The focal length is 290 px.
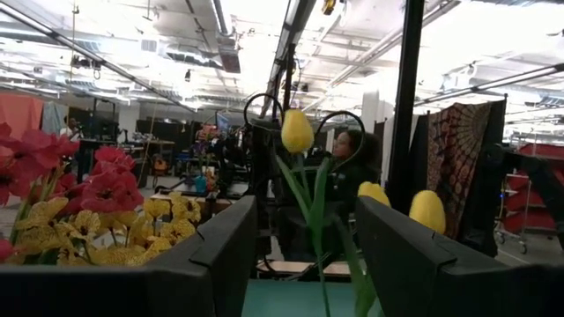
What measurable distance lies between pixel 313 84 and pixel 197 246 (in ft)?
18.11

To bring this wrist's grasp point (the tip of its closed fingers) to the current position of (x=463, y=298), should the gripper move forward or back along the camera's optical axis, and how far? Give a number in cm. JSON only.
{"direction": "back", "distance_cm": 5.6}

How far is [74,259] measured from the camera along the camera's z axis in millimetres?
204

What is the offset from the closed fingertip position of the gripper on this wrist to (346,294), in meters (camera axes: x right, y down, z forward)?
(0.148, 0.318, 0.604)

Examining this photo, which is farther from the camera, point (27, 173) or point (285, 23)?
point (285, 23)

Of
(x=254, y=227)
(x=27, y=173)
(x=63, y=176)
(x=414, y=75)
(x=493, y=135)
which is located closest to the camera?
(x=254, y=227)

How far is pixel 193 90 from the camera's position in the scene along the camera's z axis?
17.848 feet

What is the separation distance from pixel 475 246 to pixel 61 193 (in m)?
0.92

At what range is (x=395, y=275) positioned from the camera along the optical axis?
77mm

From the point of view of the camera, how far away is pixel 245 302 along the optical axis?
634 millimetres

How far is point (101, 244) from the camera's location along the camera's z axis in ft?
0.73

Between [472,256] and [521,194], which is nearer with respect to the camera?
[472,256]

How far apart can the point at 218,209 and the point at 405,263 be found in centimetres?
178.3

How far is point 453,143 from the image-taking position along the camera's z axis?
276.8 cm

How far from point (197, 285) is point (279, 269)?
2.660 feet

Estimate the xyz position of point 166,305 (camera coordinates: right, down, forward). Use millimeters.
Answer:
(-16, 19, 38)

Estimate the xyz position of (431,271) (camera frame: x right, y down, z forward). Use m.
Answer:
(0.032, 0.024, 0.062)

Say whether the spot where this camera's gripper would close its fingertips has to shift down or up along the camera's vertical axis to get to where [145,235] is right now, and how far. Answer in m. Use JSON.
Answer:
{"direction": "down", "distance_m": 0.053}

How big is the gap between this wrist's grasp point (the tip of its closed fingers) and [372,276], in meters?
0.03

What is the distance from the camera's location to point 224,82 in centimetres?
544.8

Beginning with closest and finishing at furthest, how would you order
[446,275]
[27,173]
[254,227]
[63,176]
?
1. [446,275]
2. [254,227]
3. [27,173]
4. [63,176]

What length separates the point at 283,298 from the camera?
0.67 meters

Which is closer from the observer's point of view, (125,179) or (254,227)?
(254,227)

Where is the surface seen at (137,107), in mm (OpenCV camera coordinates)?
(-2788, -1010, 5421)

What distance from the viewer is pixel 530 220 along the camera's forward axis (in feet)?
13.66

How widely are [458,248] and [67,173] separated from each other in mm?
307
